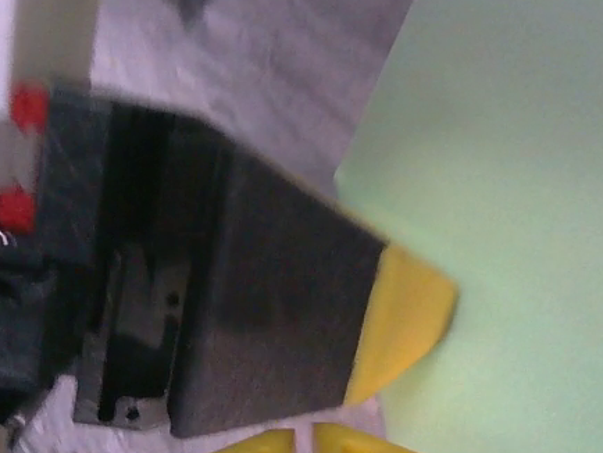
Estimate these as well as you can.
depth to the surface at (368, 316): 10.7 centimetres
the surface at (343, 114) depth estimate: 16.0 centimetres
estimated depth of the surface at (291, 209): 10.0 centimetres
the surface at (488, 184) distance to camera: 13.2 centimetres
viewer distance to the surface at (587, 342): 11.7 centimetres
